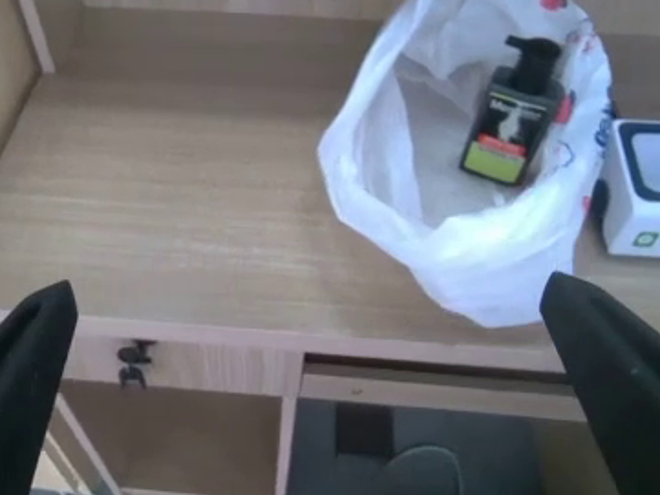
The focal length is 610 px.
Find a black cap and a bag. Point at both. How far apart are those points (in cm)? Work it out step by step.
Black cap: pixel (540, 50), depth ≈ 49.1 cm
Bag: pixel (479, 236), depth ≈ 42.9 cm
Gap in the image plane ≈ 17.8 cm
Depth gap = 49.1 - 42.9 = 6.2 cm
Straight-line distance = √(gap in the image plane² + depth gap²) = √(17.8² + 6.2²) = 18.8 cm
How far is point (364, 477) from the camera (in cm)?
114.6
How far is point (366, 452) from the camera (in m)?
1.175
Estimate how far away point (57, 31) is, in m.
0.679
